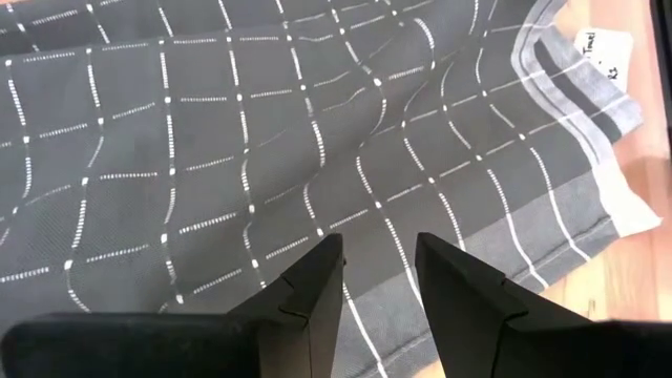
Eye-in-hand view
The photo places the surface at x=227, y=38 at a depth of 7.7 inches.
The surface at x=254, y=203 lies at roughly 6.8 inches from the camera.
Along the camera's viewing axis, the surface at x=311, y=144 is 7.4 inches out.
